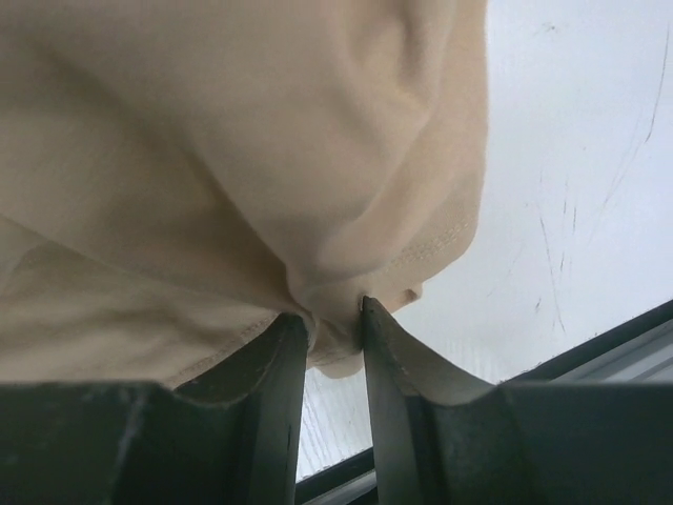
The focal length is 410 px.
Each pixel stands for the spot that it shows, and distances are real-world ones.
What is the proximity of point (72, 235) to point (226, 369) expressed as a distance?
0.074 metres

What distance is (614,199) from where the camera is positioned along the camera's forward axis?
206mm

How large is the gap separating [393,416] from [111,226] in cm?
10.5

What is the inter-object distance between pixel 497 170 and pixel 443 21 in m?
0.063

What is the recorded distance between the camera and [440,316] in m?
0.186

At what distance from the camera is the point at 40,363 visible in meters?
0.132

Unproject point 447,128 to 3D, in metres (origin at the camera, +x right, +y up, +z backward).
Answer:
(0.041, 0.047, -0.160)

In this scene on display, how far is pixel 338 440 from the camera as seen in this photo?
0.640ft

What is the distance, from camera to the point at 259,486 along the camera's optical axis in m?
0.069

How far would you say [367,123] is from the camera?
143 mm

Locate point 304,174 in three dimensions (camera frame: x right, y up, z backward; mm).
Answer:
(-12, 26, -137)

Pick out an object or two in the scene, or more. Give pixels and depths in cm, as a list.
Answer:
- tan shirt [232,137]: 12.7 cm

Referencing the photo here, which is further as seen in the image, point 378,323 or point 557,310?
point 557,310

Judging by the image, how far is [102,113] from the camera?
12.0 centimetres

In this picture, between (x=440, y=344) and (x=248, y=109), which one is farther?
(x=440, y=344)

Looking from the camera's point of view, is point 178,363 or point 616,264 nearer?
point 178,363

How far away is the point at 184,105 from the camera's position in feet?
0.396

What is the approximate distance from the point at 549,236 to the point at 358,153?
0.362ft
